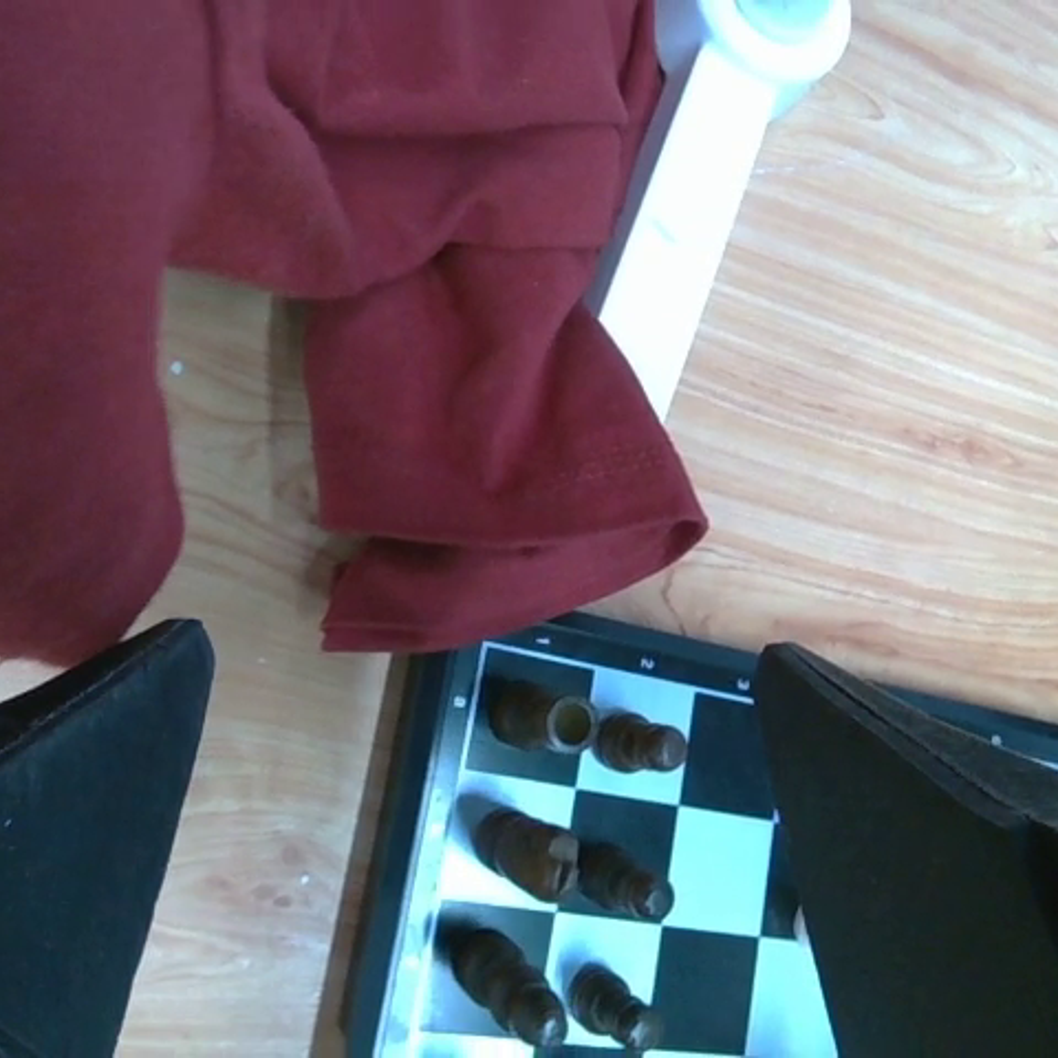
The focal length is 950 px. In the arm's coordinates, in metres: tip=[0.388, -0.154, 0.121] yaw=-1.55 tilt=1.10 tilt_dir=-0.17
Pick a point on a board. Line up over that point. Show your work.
Board: at (717, 964)
Spot straight below the gripper: (340, 680)
Error right in the image ≈ 0.105 m
Error up in the image ≈ -0.073 m
Image right, in the arm's axes = (cos(yaw), sin(yaw)) = (cos(-1.55), sin(-1.55)) = (0.021, -1.000)
Image up, in the arm's axes = (-sin(yaw), cos(yaw)) = (1.000, 0.021)
Move = error right * image right + error up * image up = 0.105 * (0.021, -1.000) + (-0.073) * (1.000, 0.021) = (-0.071, -0.107) m
Goal = tip + move = (0.388, -0.154) + (-0.071, -0.107) = (0.317, -0.261) m
Length of the move = sqrt((-0.071)^2 + (-0.107)^2) = 0.128 m
Already lined up (within 0.02 m)? 0.128 >= 0.02, so no
